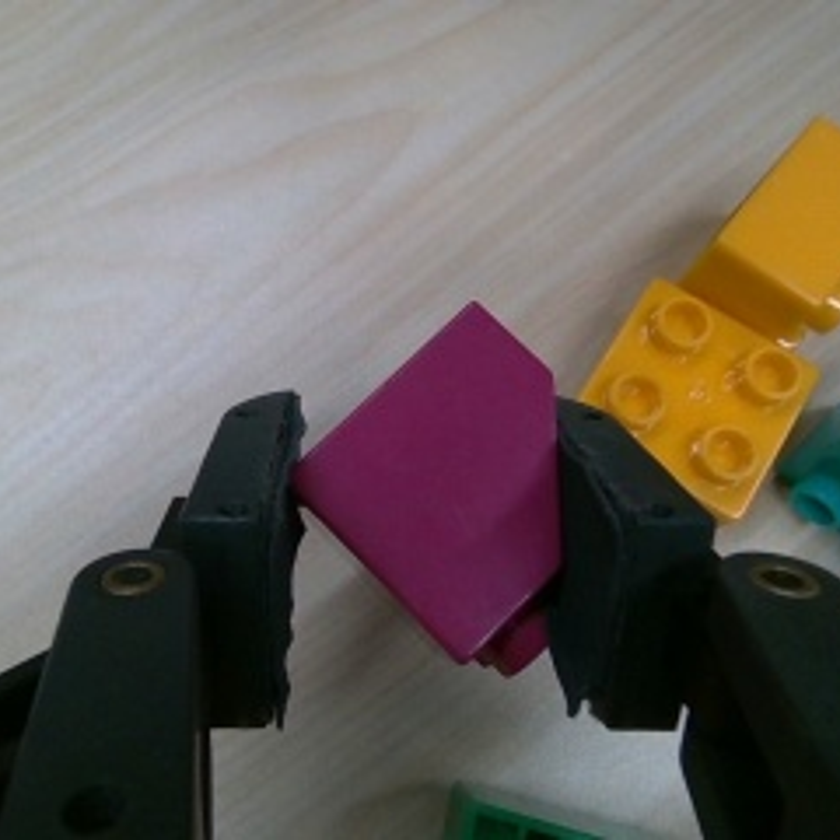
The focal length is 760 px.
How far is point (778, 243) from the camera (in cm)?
12.0
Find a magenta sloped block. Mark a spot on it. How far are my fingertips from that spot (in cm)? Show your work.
Where the fingertips would meet: pixel (411, 471), depth ≈ 11.4 cm
Magenta sloped block: pixel (425, 481), depth ≈ 9.5 cm
Forward = object depth - fingertip depth = 9.5 - 11.4 = -1.9 cm
Right of the fingertips ≈ 0.0 cm
Down from the fingertips ≈ 0.0 cm
Total distance = √(forward² + right² + down²) = √((-1.9)² + 0.0² + 0.0²) = 1.9 cm
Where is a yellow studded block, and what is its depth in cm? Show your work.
Pixel: (705, 390)
Opposite edges: (609, 350), (778, 448)
Size in the image = √((778 - 609)² + (448 - 350)²) = 195 px
Actual size ≈ 3.1 cm
Distance = focal length × actual size / size in the image = 760 × 3.1 / 195 = 12.1 cm
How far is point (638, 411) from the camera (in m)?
0.124
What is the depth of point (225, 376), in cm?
14.9
